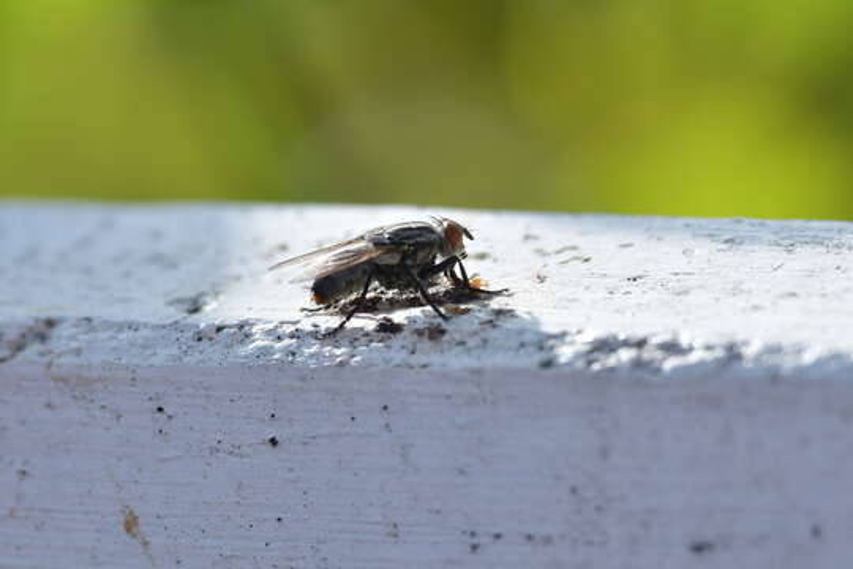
The maximum extent of the fly is roughly 1.1 cm.
In camera coordinates, the fly has a depth of 7.5 cm.
